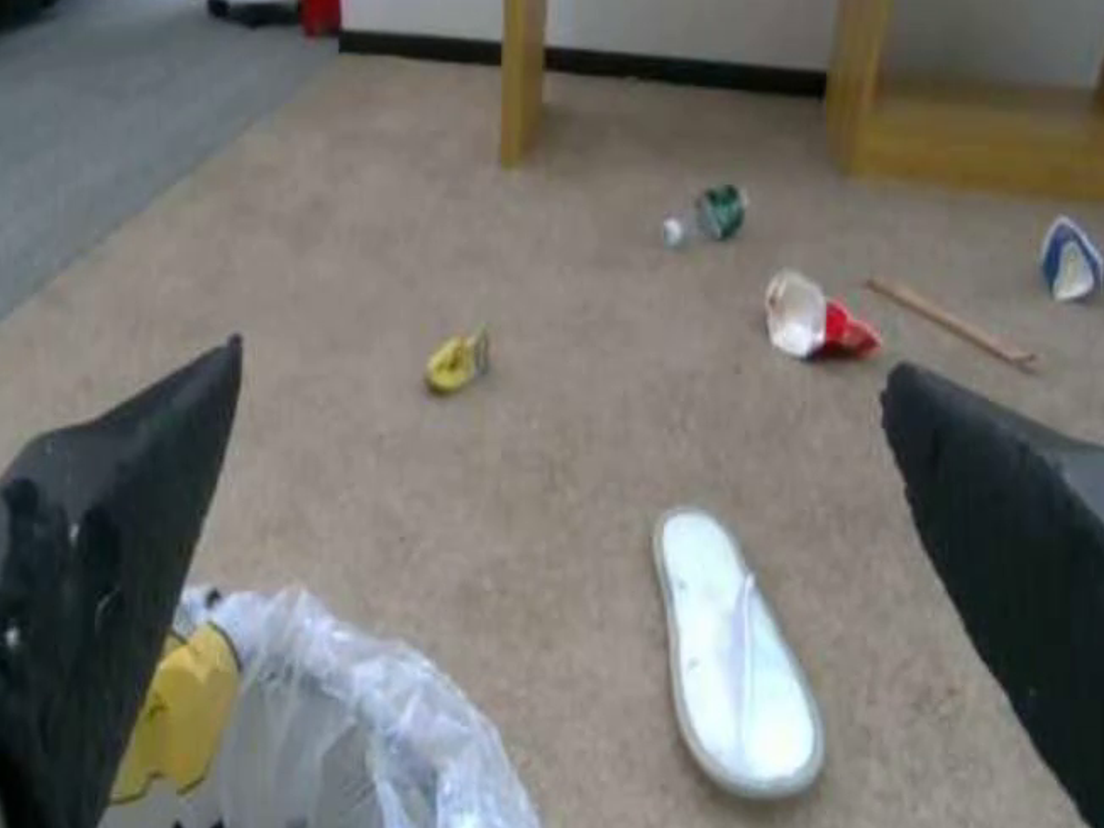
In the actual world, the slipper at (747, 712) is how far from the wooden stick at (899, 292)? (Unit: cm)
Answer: 76.3 cm
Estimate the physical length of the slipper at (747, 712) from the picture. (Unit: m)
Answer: 0.238 m
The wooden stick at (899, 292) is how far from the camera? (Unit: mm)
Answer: 1206 mm
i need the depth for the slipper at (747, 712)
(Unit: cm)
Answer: 62.7 cm
